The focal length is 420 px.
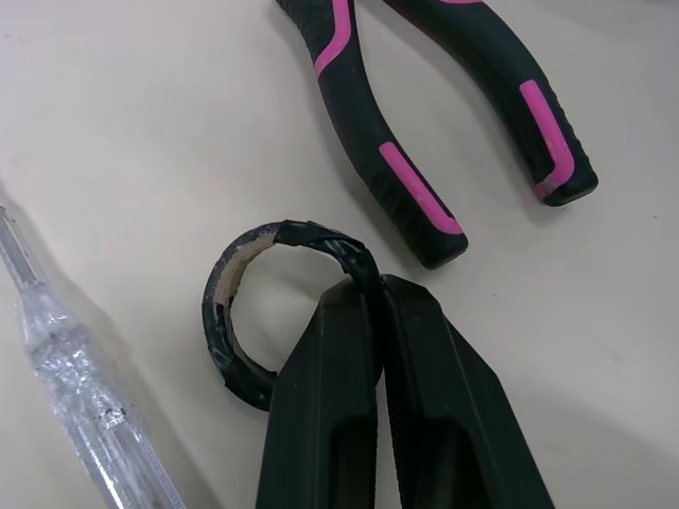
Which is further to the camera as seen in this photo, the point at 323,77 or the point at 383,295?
the point at 323,77

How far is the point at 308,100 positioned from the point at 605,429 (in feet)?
0.355

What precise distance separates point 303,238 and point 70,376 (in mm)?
60

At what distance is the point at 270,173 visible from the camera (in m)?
0.107

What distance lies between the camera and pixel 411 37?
0.122 meters

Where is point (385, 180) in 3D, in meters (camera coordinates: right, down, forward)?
(0.011, -0.018, 0.099)

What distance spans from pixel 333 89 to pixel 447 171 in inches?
1.44

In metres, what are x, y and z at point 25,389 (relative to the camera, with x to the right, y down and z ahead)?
(-0.070, 0.030, 0.092)

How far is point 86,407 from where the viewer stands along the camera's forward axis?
88 mm

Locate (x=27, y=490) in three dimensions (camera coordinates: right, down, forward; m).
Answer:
(-0.065, 0.049, 0.086)

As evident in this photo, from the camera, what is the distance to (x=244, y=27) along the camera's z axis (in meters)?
0.119

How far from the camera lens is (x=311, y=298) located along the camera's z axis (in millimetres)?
98

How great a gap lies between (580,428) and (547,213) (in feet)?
0.170

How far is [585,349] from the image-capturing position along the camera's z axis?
9.6 cm

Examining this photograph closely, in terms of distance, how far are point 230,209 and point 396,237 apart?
42 millimetres

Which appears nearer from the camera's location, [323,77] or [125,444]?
[125,444]

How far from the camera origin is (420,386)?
61 millimetres

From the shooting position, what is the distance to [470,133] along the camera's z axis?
113 mm

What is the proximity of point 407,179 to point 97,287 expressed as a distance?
0.078 metres

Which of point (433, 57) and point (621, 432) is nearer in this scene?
point (621, 432)

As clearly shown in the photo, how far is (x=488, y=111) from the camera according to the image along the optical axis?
11.5 cm
